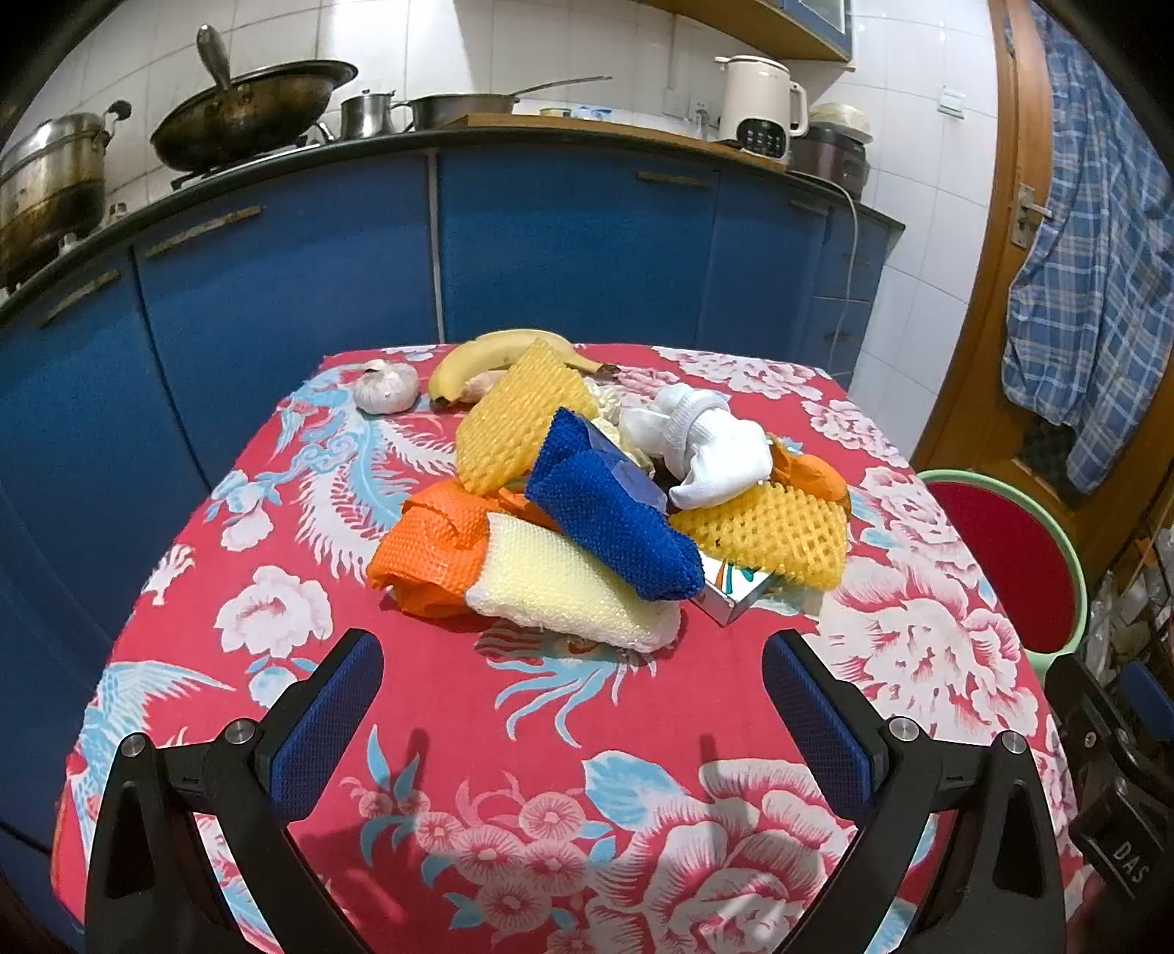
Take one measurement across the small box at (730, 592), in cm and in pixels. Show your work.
Actual size ≈ 2.8 cm
Endpoints: (721, 625), (738, 567)
Size in pixels = √((738 − 721)² + (625 − 567)²) = 60 px
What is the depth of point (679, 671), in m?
0.181
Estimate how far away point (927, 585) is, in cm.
21.7
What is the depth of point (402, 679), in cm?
17.1
